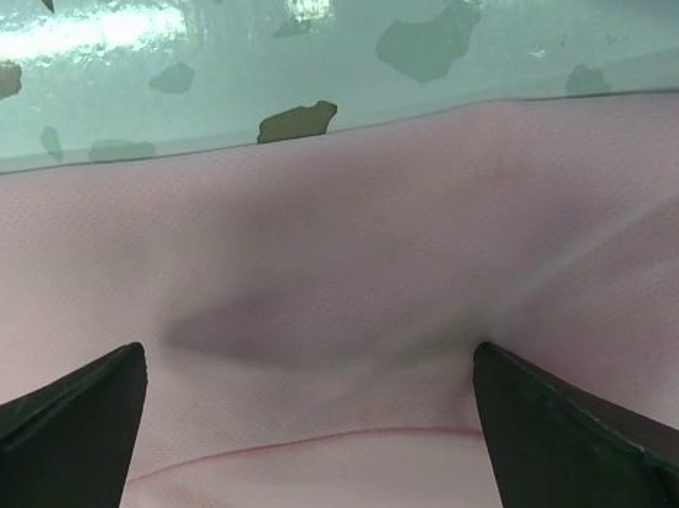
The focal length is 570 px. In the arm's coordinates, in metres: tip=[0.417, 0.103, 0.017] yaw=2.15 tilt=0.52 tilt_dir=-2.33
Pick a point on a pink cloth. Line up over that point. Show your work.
Pink cloth: at (310, 288)
Spot straight below the gripper: (313, 345)
Error right in the image ~ -0.001 m
Error up in the image ~ 0.017 m
Image right, in the arm's axes = (cos(yaw), sin(yaw)) = (cos(2.15), sin(2.15)) = (-0.547, 0.837)
Image up, in the arm's axes = (-sin(yaw), cos(yaw)) = (-0.837, -0.547)
Move = error right * image right + error up * image up = -0.001 * (-0.547, 0.837) + 0.017 * (-0.837, -0.547) = (-0.014, -0.010) m
New position = tip + move = (0.417, 0.103) + (-0.014, -0.010) = (0.403, 0.093) m
Length of the move = sqrt((-0.014)**2 + (-0.010)**2) = 0.017 m
Lined up to begin with (within 0.02 m)? 0.017 < 0.02, so yes
